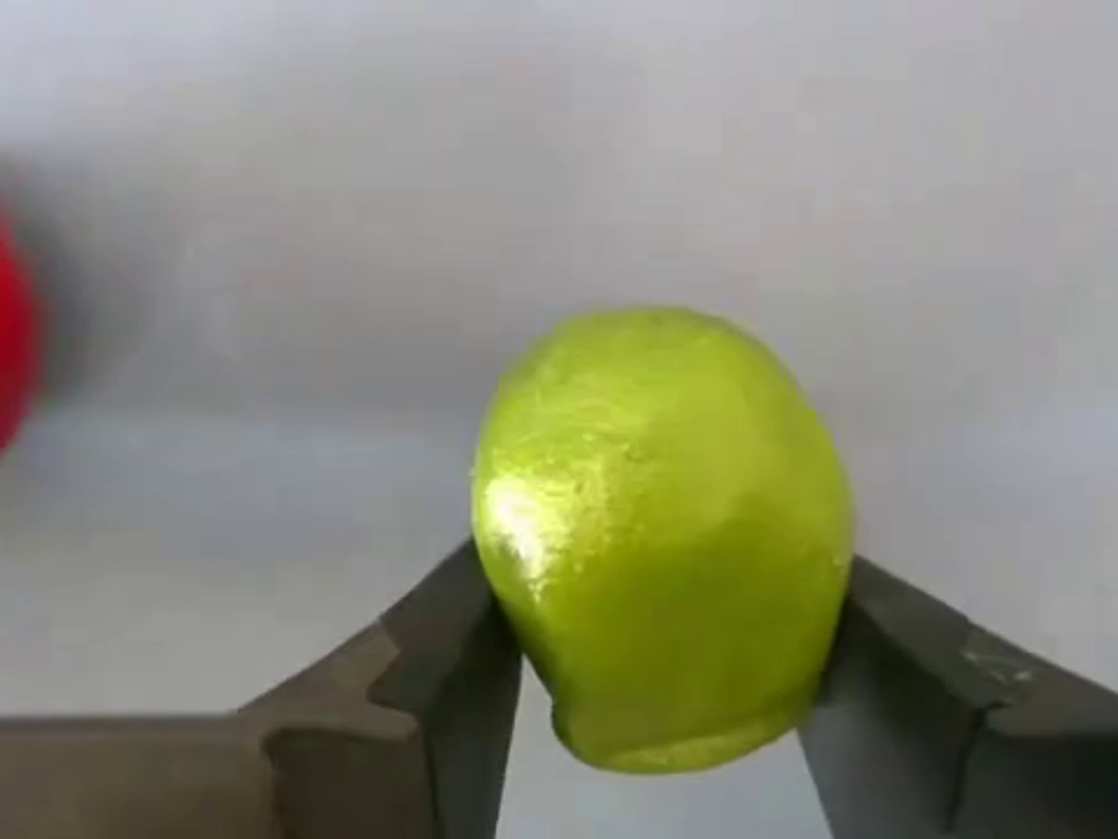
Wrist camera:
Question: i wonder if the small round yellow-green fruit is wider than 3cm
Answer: yes

